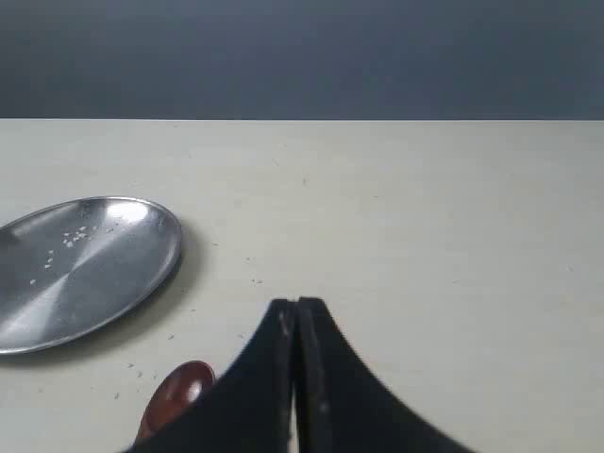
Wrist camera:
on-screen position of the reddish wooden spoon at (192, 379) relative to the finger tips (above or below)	Below
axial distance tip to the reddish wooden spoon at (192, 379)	13.9 centimetres
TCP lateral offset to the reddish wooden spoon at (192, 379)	6.7 centimetres left
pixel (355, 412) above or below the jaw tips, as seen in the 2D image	Below
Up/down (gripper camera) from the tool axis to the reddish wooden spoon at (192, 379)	Down
